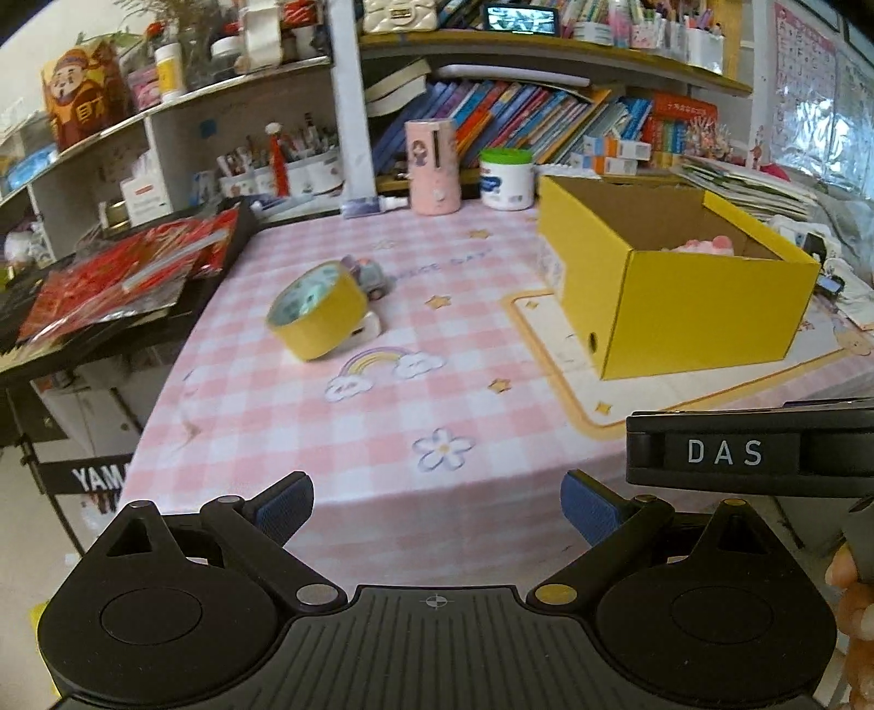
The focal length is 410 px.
How far away from the viewer does the tape roll sit?

328 mm.

Tell me if the tape roll is wider than 200 mm.

No.

